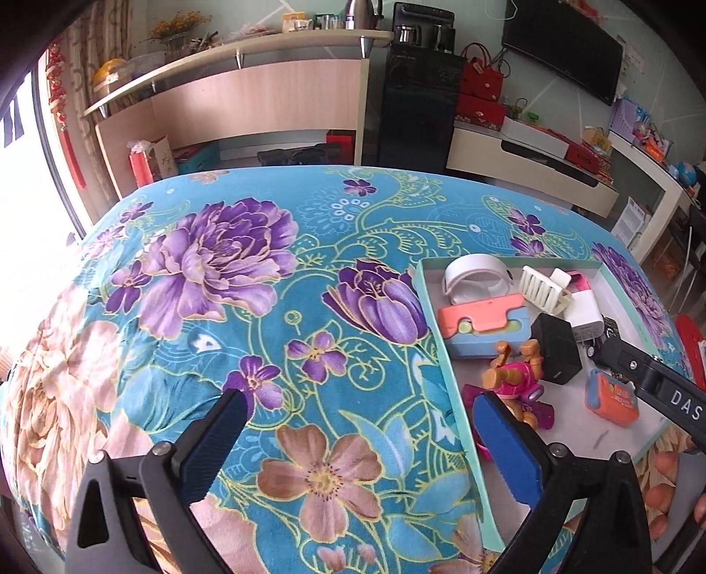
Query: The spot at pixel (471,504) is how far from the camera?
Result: About 132 mm
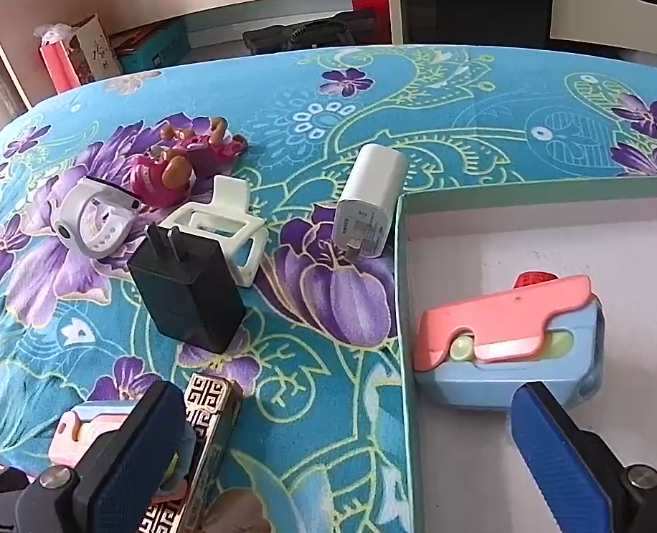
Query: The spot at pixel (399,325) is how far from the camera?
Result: About 163 mm
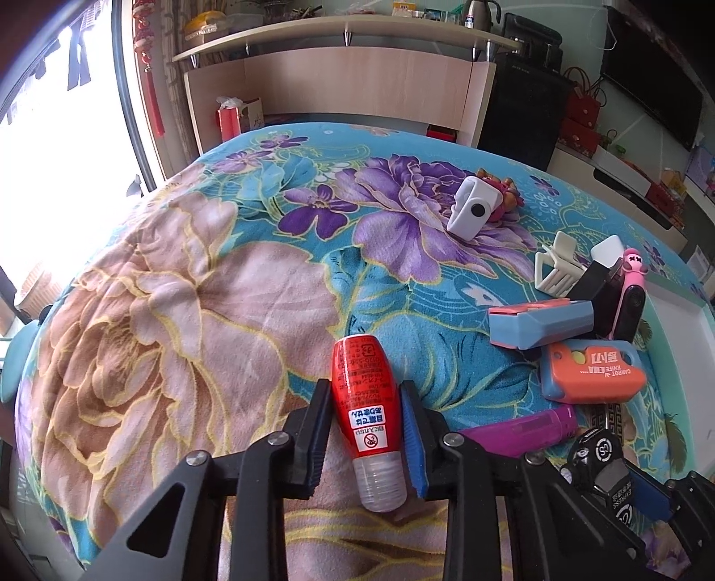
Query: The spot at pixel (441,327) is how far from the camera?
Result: About 152 mm
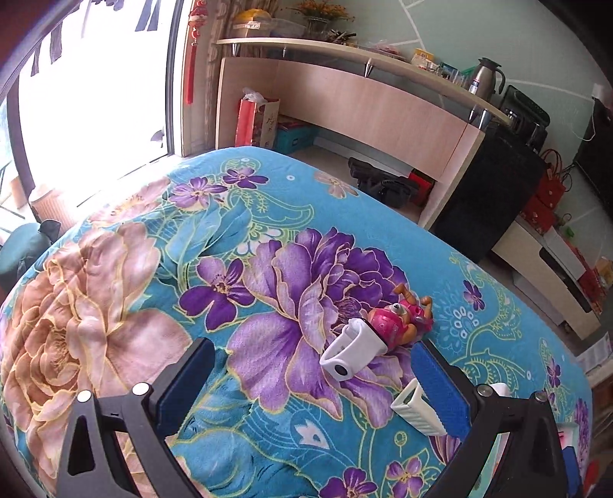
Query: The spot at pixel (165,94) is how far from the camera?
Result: About 885 mm
